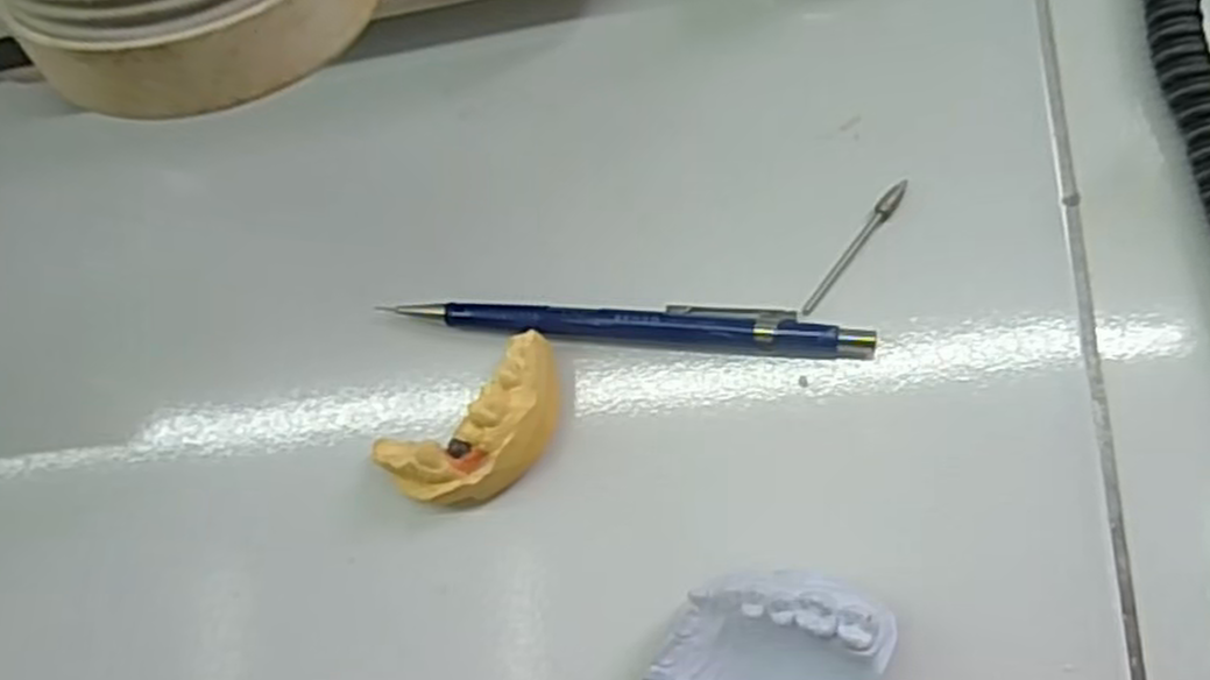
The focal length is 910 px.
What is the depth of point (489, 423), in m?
0.238
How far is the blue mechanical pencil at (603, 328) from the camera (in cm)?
25.6
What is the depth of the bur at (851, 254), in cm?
25.4
